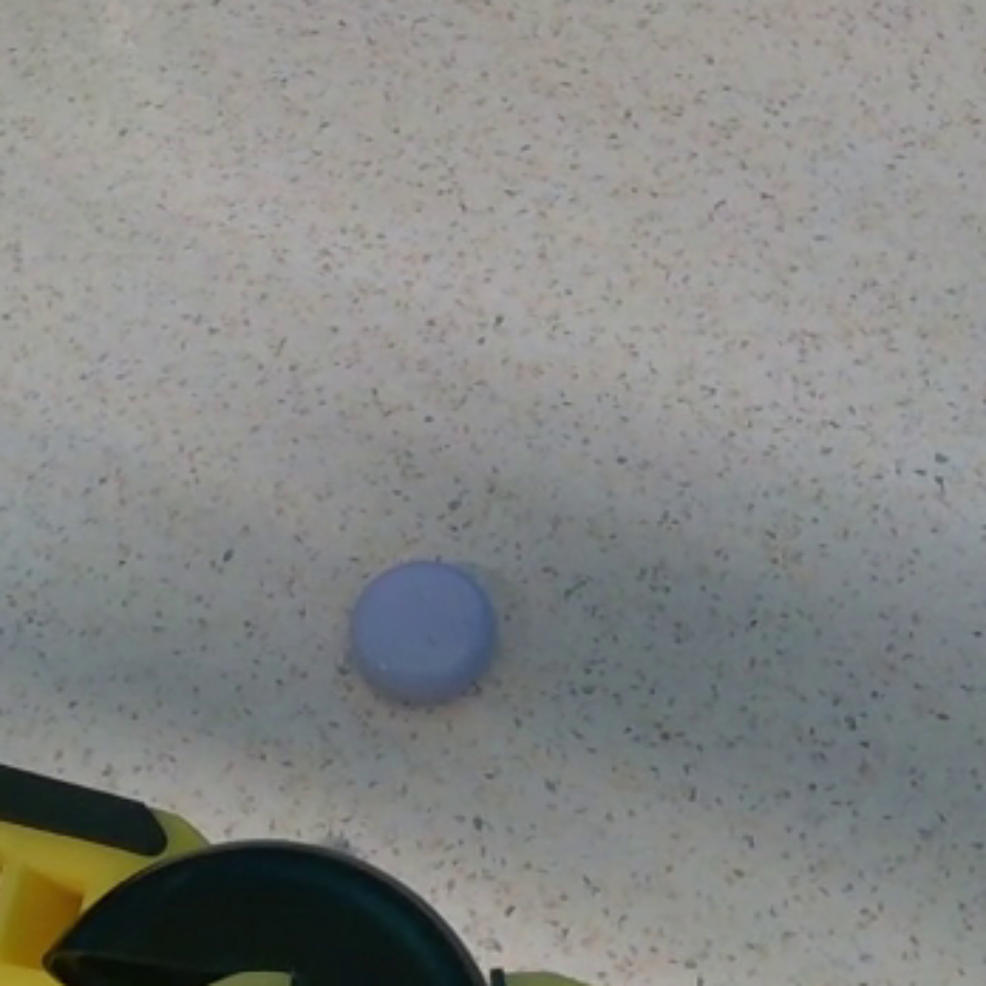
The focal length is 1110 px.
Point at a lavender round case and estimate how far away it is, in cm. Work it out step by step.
Location: (423, 630)
Endpoints: (349, 633), (497, 633)
Apparent span = 497 - 349 = 148 px
Physical span: about 4.9 cm
Distance from the camera = focal length * physical span / apparent span = 1110 * 4.9 / 148 = 36.8 cm
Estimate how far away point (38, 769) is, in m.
0.388
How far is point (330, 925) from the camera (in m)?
0.108
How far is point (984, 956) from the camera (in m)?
0.322
